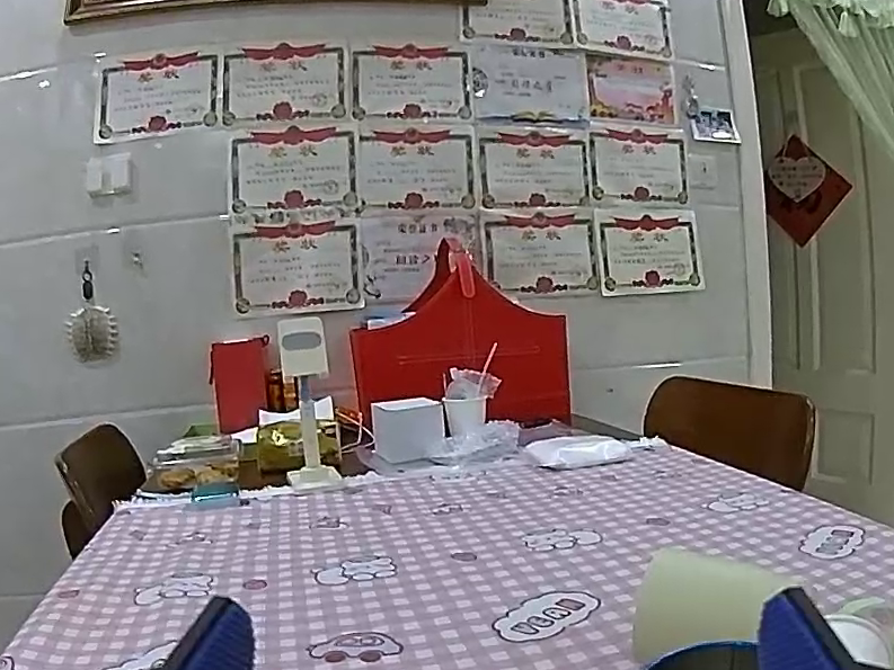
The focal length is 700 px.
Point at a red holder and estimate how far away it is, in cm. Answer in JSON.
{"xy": [462, 312], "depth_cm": 128.5}
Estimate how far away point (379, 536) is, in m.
0.728
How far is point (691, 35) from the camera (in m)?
1.584
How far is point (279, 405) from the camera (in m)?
1.290
